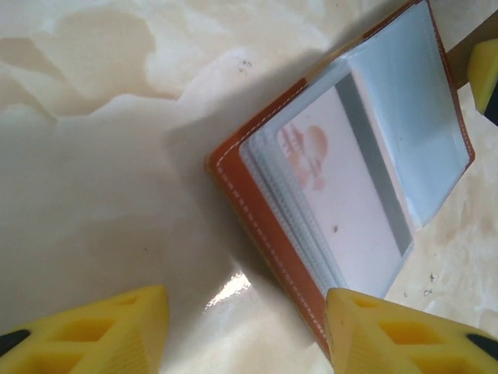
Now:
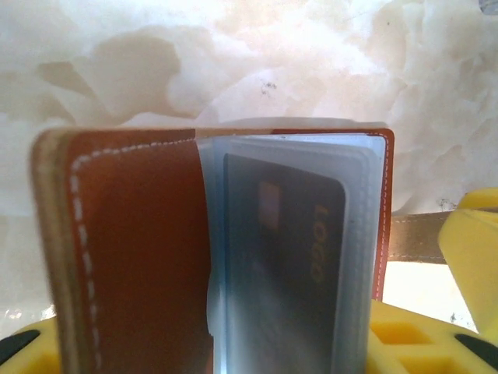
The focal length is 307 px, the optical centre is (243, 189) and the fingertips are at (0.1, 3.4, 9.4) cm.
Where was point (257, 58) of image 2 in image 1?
[230, 35]
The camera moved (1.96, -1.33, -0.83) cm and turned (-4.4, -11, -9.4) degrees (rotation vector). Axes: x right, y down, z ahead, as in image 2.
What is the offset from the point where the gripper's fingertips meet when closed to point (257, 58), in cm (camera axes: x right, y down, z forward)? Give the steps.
Match in image 1: (230, 35)
Lens distortion: small
With the camera's turn undone = (230, 35) rotated by (4.4, 11, 9.4) degrees = (319, 6)
Shift in x = 319 - 257 = 62 px
Pixels from centre = 319 - 243 = 76 px
Depth = (focal length × move right - pixels from centre × move ahead) / shift = (307 × 1.96 - 76 × (-0.83)) / 62 = (601.72 - (-63.08)) / 62 = 664.8 / 62 = 10.7 cm
Right of the camera = (x - centre x) × depth / focal length = (257 - 243) × 10.7 / 307 = 0.5 cm
Down from the camera = (y - centre y) × depth / focal length = (58 - 189) × 10.7 / 307 = -4.6 cm
Offset = (right, down, depth) - fingertips = (0.5, -4.6, 10.7) - (0.1, 3.4, 9.4) = (0.4, -8.0, 1.3) cm
Between the fingers? no
